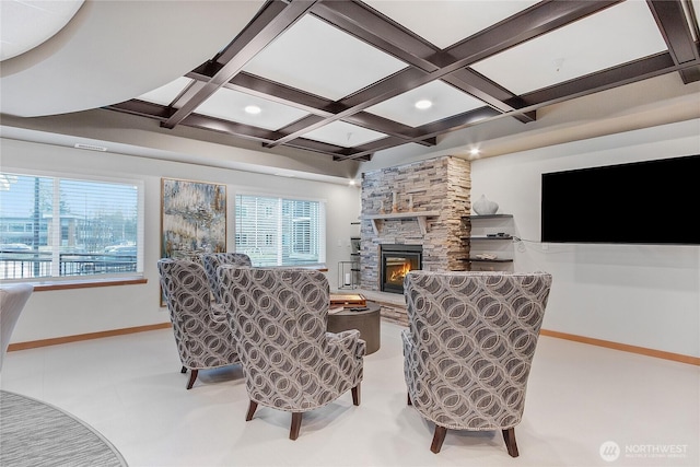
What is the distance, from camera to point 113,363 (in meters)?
3.63

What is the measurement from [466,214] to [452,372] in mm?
3949

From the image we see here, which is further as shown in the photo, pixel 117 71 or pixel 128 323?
pixel 128 323

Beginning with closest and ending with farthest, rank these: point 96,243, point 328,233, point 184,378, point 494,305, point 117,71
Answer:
point 494,305
point 117,71
point 184,378
point 96,243
point 328,233

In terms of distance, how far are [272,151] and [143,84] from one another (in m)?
2.77

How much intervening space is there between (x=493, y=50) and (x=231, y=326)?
2.68 metres

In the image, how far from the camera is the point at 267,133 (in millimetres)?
5000

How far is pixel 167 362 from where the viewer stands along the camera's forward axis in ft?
12.0

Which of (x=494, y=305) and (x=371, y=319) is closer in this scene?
(x=494, y=305)

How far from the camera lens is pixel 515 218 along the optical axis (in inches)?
200

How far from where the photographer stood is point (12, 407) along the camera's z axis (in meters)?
2.68

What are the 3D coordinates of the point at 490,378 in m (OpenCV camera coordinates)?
(0.77, 0.80, 1.98)

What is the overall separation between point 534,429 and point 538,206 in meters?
3.27

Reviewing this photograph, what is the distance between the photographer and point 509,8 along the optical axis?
2.32 metres

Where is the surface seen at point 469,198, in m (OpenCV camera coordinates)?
(1.88, -0.55, 5.64)

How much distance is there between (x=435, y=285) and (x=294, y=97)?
256 cm

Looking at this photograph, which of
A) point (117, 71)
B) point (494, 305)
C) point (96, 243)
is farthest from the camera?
point (96, 243)

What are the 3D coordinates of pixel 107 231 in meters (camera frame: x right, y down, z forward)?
(-3.23, -0.03, 4.80)

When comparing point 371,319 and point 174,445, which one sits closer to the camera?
point 174,445

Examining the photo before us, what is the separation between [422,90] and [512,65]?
859mm

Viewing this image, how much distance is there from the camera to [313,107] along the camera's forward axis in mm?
3801

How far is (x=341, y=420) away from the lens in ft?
8.20

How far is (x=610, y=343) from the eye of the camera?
166 inches
